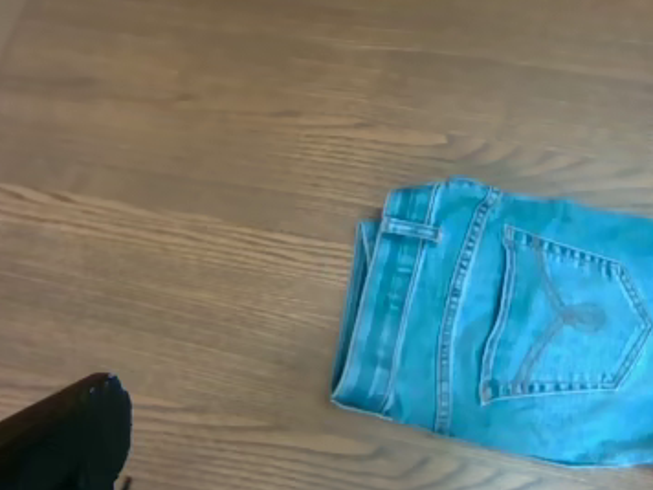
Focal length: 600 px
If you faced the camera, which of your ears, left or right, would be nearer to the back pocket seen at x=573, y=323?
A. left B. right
A
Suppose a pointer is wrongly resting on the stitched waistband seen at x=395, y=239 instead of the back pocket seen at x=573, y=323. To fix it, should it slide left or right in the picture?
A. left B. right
B
